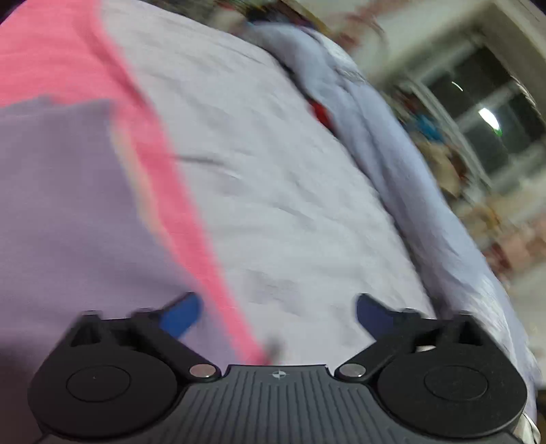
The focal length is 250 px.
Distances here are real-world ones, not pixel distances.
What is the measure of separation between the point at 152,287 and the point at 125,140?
0.106 metres

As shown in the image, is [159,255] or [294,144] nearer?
[159,255]

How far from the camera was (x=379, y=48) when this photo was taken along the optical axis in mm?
1692

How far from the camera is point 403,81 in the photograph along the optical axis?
192.8 centimetres

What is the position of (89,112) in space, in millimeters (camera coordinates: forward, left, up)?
(128, 135, 89)

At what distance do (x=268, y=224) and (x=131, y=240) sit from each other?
0.145 metres

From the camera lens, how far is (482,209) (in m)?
1.673

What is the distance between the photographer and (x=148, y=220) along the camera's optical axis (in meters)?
0.142

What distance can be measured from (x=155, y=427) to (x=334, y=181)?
18.02 inches

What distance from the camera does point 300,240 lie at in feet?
0.920

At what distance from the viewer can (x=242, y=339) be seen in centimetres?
16.5

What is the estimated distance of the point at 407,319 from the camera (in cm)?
8.5

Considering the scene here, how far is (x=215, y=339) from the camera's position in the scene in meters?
0.146

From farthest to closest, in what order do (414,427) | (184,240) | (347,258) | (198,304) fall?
(347,258) > (184,240) > (198,304) > (414,427)

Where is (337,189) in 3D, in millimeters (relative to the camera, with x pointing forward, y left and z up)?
(442, -105, 84)

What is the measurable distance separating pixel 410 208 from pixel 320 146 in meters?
0.283

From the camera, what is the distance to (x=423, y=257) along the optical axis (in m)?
0.566

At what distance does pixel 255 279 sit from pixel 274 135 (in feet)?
0.763

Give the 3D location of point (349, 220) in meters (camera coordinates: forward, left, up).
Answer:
(0.421, -0.120, 0.028)

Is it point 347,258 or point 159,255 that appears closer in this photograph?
point 159,255

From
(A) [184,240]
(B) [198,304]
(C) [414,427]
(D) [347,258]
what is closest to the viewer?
(C) [414,427]

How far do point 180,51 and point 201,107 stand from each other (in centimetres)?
12.7

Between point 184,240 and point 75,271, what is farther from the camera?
point 184,240
